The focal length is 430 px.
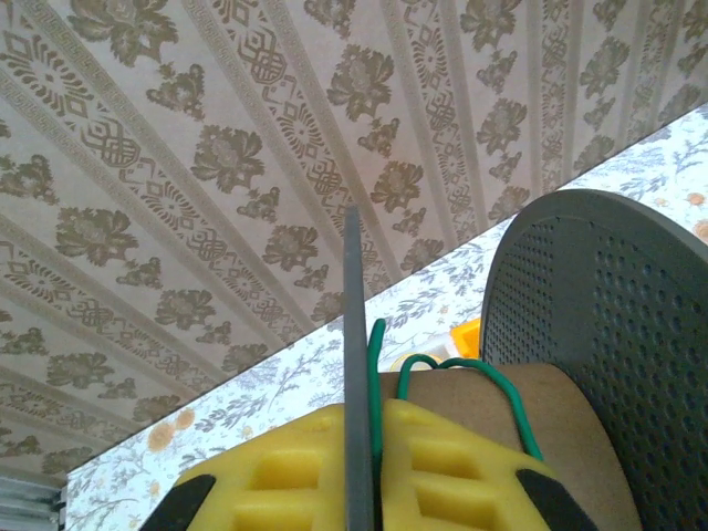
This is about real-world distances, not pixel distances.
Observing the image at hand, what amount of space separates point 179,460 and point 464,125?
0.549 meters

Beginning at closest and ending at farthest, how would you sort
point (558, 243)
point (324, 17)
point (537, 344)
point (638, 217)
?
point (638, 217)
point (558, 243)
point (537, 344)
point (324, 17)

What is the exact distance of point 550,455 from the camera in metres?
0.109

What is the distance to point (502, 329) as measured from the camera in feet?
0.595

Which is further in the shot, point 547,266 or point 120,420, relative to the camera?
point 120,420

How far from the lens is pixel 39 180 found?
34.3cm

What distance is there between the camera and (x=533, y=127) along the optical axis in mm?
524

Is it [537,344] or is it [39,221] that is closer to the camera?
[537,344]

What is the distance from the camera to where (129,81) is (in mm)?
322

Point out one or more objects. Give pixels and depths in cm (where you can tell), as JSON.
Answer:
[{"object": "green cable", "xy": [375, 356]}, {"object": "perforated flange", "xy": [620, 333], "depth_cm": 10.2}, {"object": "cardboard core", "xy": [535, 423], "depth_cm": 11.6}]

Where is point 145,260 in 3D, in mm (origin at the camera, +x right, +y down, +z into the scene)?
(-214, -6, 432)

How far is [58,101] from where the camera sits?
0.312m

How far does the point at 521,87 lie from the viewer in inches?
18.69

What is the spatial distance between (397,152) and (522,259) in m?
0.335

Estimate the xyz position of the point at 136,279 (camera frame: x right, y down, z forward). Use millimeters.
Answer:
(-228, 14, 442)

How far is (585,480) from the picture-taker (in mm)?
103

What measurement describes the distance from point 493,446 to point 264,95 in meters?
0.362

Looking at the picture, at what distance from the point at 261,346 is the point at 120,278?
0.218 meters
